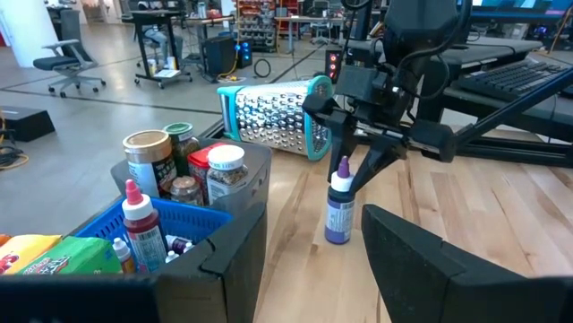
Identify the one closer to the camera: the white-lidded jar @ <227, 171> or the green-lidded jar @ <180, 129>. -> the white-lidded jar
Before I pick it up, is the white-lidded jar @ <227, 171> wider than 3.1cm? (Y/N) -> Y
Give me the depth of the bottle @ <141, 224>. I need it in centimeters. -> approx. 29.6cm
